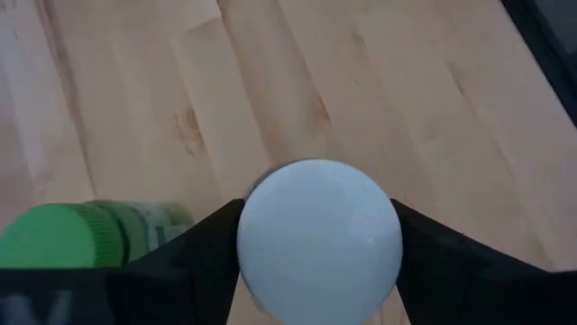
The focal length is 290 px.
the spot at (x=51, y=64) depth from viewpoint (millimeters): 249
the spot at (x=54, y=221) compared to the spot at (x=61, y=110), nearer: spot at (x=54, y=221)
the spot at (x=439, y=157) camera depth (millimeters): 205
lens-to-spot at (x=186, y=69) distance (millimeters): 236
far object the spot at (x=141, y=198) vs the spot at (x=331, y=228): spot at (x=141, y=198)
